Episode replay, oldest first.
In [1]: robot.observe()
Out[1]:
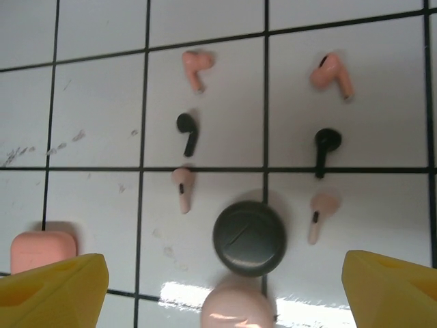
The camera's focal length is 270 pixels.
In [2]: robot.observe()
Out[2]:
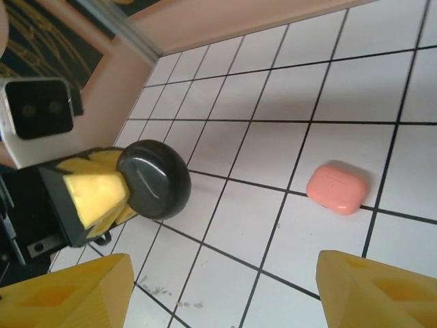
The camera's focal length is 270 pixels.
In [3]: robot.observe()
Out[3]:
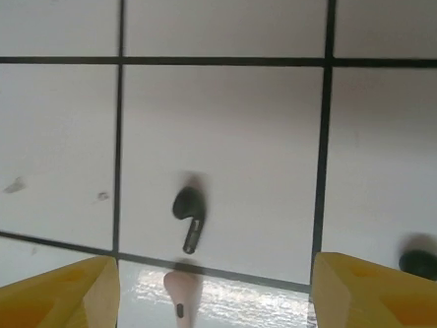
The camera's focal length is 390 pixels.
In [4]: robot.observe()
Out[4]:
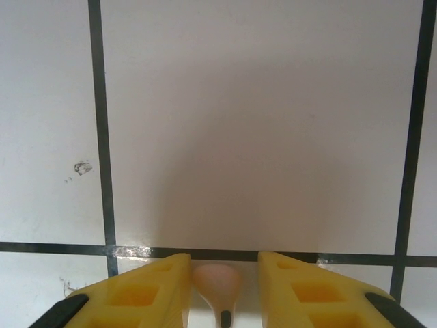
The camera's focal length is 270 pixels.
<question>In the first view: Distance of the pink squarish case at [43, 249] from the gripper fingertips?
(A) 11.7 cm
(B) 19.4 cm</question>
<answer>B</answer>
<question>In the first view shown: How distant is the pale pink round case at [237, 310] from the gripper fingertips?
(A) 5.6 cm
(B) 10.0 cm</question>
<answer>B</answer>
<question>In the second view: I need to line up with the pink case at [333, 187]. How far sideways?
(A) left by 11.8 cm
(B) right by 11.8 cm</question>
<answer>B</answer>
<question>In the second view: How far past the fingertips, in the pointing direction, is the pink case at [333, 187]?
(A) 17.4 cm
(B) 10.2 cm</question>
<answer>A</answer>
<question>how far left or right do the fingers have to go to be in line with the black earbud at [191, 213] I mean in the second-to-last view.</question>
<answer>Left by 0.9 cm</answer>
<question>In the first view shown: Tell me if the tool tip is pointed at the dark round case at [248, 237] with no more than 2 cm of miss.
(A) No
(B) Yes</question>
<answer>A</answer>
